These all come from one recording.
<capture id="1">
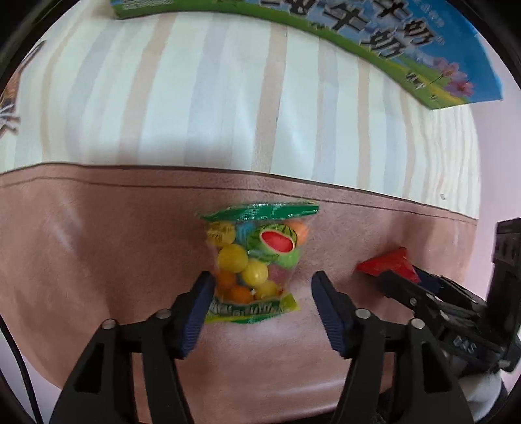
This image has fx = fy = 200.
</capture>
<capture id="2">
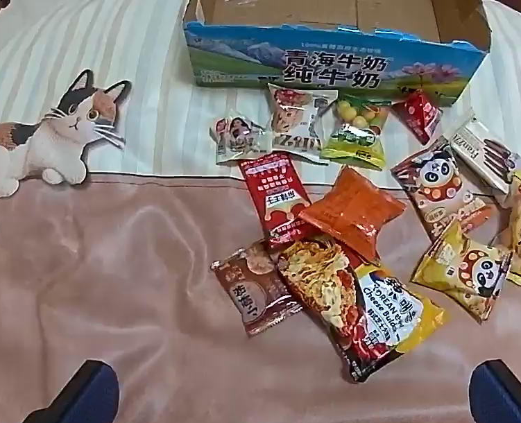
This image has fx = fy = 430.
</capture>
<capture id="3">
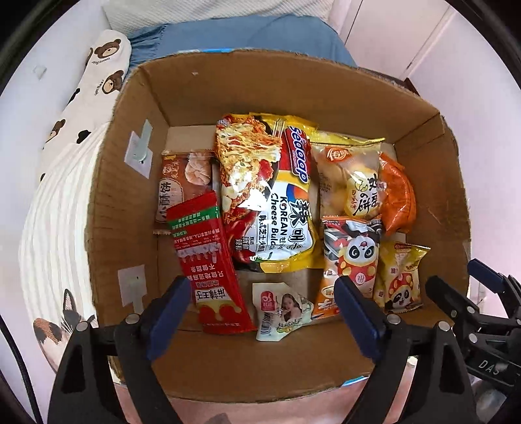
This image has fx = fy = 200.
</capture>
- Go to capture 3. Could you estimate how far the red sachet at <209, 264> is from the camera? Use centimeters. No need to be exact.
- 16 centimeters
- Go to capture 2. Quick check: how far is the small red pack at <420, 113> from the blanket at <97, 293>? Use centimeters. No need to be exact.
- 40 centimeters
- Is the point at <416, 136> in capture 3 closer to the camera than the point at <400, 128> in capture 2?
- Yes
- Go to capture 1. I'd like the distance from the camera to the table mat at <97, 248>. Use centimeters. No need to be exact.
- 10 centimeters
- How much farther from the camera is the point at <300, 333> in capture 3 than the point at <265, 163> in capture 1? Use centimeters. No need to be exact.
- 5 centimeters
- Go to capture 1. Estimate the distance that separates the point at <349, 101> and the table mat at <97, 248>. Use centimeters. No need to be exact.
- 21 centimeters
